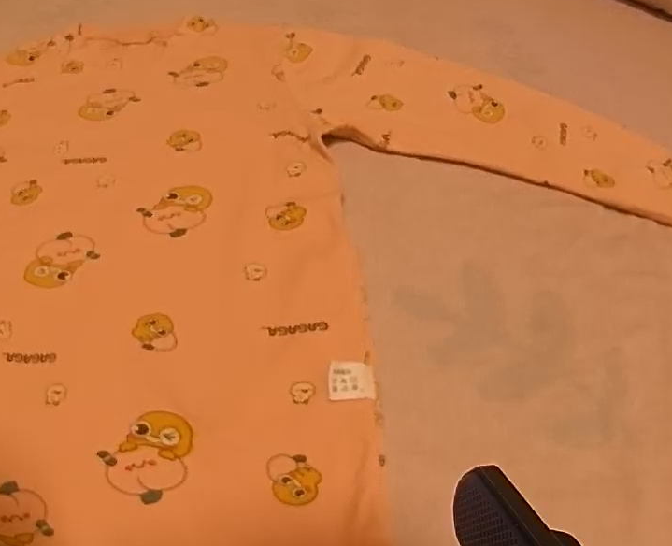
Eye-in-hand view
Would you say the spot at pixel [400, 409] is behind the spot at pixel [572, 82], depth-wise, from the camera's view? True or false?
False
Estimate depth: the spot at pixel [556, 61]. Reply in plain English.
About 19.0 in.
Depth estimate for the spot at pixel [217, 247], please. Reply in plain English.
That's 12.7 in.
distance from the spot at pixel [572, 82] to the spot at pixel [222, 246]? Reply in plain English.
Looks like 13.8 in.
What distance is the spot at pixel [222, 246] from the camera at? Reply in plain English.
I'd say 12.7 in.
